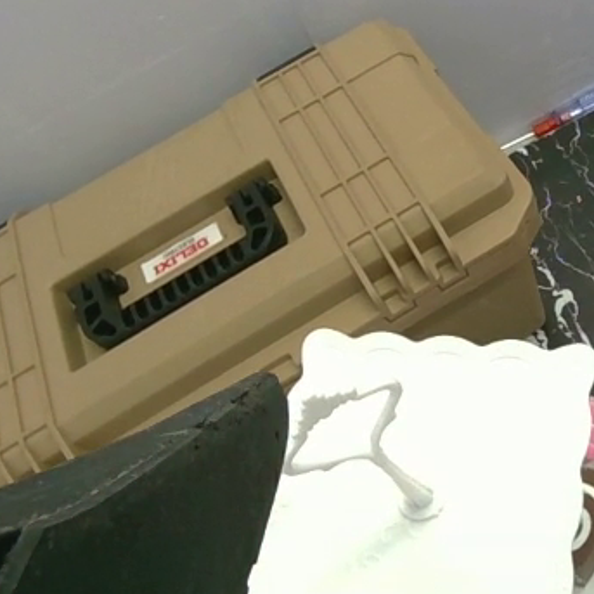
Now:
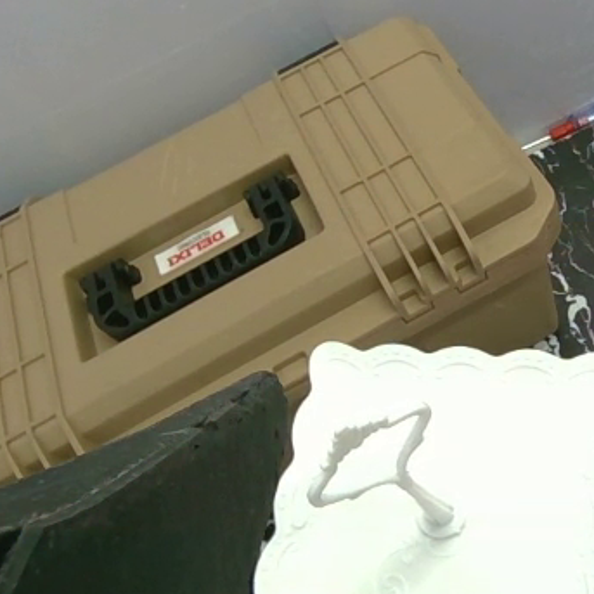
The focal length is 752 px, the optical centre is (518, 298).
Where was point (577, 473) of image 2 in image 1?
[554, 458]
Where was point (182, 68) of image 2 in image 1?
[163, 78]
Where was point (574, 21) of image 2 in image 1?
[551, 18]
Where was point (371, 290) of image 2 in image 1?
[354, 290]
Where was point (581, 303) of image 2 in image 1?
[567, 297]
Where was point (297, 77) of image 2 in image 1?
[275, 83]
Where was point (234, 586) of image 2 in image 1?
on the gripper
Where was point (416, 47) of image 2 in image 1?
[392, 49]
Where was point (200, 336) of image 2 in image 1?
[186, 342]
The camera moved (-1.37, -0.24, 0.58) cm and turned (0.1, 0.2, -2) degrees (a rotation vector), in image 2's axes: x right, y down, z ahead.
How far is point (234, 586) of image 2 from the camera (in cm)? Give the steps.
In image 1: it moves with the camera, so can't triangulate
Depth by eye ≈ 12.2 cm
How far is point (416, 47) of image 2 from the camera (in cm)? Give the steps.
In image 1: (392, 49)
Lens distortion: small
Without the rotation = (392, 49) rotated by (-0.1, -0.2, 2) degrees = (398, 46)
Parallax in x = 398 - 416 = -18 px
Pixels from centre = 398 - 518 = -120 px
Depth = (focal length · move right - pixels from centre · move ahead) / parallax = (752 · (-1.37) - (-120) · 0.58) / (-18) = (-1030.24 - (-69.6)) / (-18) = -960.64 / (-18) = 53.4 cm
